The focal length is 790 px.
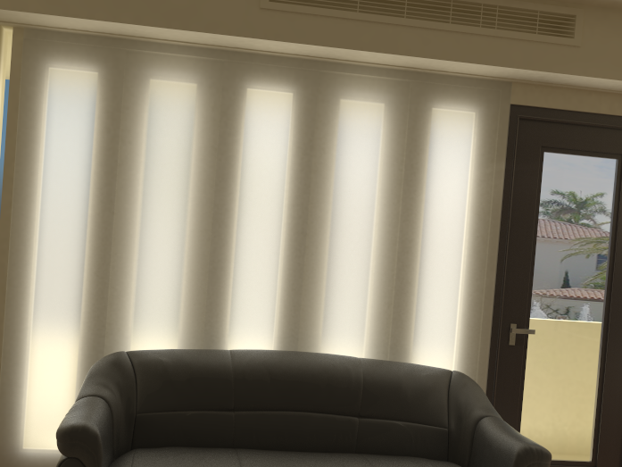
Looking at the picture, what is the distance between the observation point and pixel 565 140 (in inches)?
194

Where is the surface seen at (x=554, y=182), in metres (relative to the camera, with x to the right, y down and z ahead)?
(1.50, -0.31, 4.95)

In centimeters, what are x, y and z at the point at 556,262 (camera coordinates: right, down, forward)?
(152, 18, 495)

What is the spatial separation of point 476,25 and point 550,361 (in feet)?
6.83

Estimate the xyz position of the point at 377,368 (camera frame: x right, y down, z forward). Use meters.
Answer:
(0.36, 0.74, 4.34)

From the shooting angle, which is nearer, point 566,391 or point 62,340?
point 62,340

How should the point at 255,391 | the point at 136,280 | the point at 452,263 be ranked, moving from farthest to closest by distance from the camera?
the point at 452,263 > the point at 136,280 > the point at 255,391

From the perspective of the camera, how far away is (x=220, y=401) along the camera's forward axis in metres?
4.09

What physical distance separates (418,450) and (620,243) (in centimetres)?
189

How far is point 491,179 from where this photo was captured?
4.80 m

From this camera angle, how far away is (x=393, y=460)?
13.0ft

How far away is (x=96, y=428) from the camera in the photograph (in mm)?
3454

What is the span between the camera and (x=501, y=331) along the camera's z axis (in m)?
4.85

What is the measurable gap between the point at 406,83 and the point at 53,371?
2.62 meters

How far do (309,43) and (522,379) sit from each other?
239 cm

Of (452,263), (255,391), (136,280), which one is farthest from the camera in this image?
(452,263)

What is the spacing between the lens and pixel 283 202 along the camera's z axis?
15.1ft

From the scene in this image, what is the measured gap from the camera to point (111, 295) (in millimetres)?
4420

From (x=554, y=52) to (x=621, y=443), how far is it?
2.44 m

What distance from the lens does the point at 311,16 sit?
4.35 metres

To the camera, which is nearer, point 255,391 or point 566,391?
point 255,391

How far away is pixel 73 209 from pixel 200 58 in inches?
43.7

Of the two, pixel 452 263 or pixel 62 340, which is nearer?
pixel 62 340
